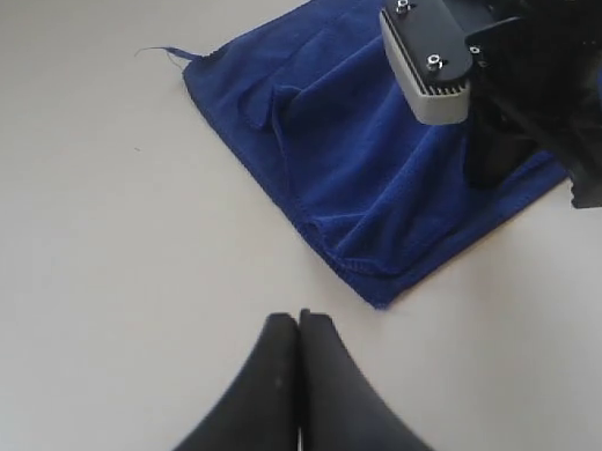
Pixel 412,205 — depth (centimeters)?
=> 38.0
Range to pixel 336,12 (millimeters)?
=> 507
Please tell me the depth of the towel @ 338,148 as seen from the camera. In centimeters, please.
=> 41.6
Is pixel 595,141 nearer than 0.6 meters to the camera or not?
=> Yep.
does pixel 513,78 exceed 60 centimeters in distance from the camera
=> Nope.
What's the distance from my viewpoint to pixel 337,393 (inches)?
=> 3.4
